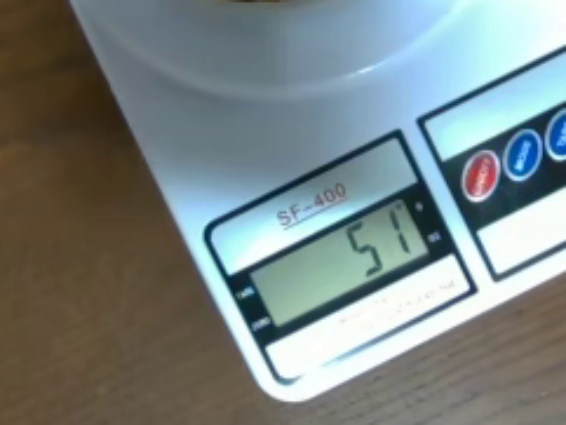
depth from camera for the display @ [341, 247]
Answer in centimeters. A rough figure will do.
23 cm or so.
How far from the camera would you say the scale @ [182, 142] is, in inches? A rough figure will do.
The depth is 9 in.
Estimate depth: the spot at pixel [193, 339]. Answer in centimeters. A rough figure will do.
Roughly 25 cm.
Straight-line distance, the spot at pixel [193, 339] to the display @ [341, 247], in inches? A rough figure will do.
About 2 in.
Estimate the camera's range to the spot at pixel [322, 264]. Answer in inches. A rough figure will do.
Depth: 9 in.
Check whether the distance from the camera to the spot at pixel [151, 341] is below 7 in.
no
